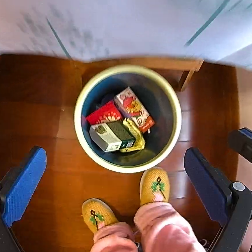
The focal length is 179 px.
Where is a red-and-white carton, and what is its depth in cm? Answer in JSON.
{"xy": [134, 109], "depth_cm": 47.5}
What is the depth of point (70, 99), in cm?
61.4
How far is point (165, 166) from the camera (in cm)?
60.5
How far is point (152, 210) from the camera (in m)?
0.500
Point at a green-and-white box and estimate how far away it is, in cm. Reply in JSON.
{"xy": [112, 135], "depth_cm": 43.3}
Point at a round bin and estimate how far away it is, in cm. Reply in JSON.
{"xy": [175, 105], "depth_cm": 39.3}
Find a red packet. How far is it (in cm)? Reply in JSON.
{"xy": [104, 112], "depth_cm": 45.1}
